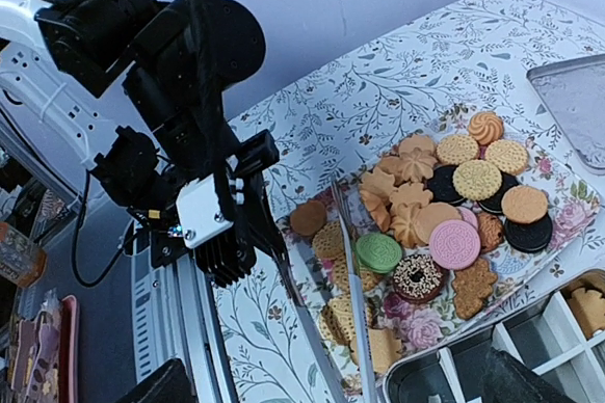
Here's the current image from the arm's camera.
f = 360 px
**Question:** Panning which way, left or right, would be a mistake if you want the floral tray at pixel (422,325) centred in the shot?
**Answer:** Left

**Question:** If I add a logo on one half, which half makes it overlap the golden cookie at pixel (478,179), right or left?
**Answer:** Right

**Question:** For a person standing where the camera is and facing the same way, which hand, left or right, is nearer to the golden cookie at pixel (478,179)?
**Answer:** Right

